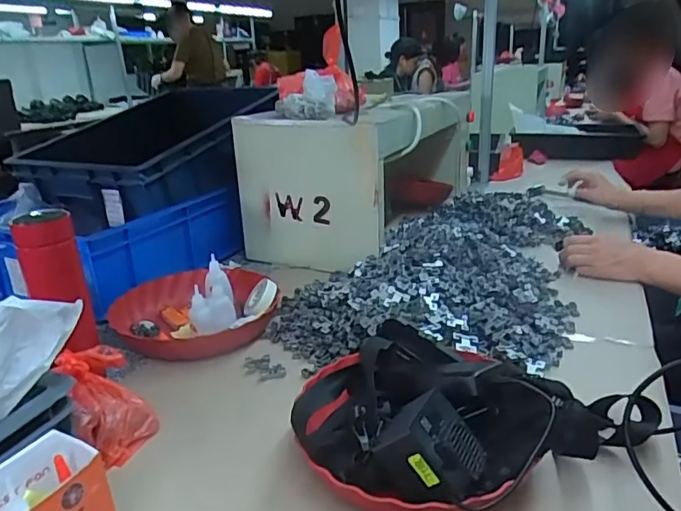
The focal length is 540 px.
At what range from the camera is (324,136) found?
99.1 cm

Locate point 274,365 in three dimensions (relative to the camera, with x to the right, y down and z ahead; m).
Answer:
(-0.087, 0.145, 0.710)

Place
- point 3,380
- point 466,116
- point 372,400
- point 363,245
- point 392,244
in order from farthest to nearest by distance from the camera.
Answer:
point 466,116, point 363,245, point 392,244, point 372,400, point 3,380

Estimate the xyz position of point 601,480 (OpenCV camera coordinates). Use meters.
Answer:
(0.243, 0.209, 0.502)

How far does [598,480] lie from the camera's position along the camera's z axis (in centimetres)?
50.2

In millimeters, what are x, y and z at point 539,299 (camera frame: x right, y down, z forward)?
(302, 67, 821)

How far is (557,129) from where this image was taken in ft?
6.90

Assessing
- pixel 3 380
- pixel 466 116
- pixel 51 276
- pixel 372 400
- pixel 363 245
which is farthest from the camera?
pixel 466 116

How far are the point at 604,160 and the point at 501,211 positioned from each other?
103.1cm

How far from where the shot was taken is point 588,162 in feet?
6.48

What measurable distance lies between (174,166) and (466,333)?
0.62m

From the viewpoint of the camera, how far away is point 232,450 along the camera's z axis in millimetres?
607

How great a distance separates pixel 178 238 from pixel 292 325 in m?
0.33

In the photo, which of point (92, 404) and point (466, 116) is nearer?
point (92, 404)

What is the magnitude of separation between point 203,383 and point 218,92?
1005 mm

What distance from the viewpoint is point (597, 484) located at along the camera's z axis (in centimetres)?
50.0

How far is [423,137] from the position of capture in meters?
1.10

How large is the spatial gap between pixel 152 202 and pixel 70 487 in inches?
25.91

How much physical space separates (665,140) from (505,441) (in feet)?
8.16

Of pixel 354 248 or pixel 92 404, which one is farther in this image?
pixel 354 248

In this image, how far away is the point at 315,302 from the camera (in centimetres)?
85.3

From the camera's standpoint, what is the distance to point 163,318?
85.6 cm

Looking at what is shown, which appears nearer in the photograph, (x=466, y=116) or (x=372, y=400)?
(x=372, y=400)
